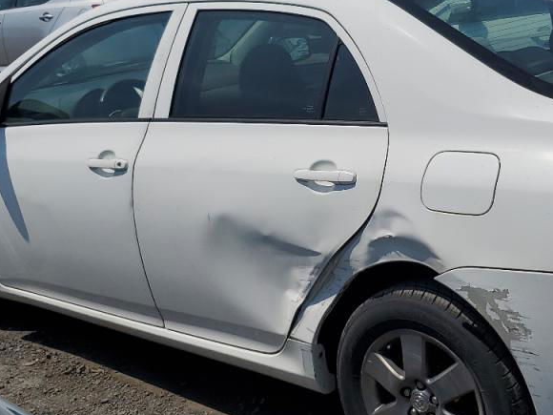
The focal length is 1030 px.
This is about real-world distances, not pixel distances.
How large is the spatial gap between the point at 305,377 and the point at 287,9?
1268mm

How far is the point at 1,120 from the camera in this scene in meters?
4.61

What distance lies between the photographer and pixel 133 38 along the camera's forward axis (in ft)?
13.5

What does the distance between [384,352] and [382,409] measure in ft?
0.61

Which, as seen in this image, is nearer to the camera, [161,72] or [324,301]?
[324,301]

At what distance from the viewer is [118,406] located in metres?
4.23

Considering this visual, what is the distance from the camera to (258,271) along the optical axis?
347 cm

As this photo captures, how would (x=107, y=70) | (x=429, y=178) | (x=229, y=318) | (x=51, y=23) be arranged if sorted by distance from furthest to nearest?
1. (x=51, y=23)
2. (x=107, y=70)
3. (x=229, y=318)
4. (x=429, y=178)

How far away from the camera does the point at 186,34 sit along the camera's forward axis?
3873 millimetres

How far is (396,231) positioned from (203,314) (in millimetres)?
984

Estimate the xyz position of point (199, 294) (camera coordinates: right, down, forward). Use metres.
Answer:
(-0.27, 0.31, 3.70)

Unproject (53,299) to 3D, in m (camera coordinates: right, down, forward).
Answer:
(-0.93, 0.39, 4.45)

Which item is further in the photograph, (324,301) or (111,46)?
(111,46)

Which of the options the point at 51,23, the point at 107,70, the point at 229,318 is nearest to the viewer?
the point at 229,318

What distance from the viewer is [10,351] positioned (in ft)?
16.1

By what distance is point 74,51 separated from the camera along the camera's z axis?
4.47 m

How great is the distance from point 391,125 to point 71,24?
75.3 inches

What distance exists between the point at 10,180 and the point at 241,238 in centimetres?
140

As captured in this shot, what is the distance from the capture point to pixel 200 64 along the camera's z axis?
3.83 metres

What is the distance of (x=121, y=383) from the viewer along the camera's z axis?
445cm

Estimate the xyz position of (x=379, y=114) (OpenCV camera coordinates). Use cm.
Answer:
(32, -29, 319)

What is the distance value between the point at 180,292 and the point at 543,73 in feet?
5.01
